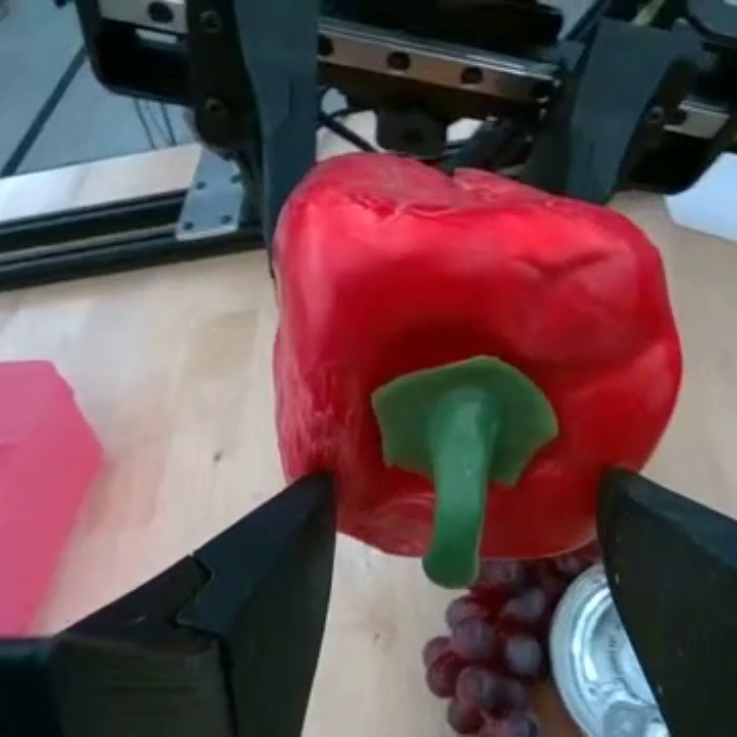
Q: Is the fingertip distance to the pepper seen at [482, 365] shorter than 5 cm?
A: yes
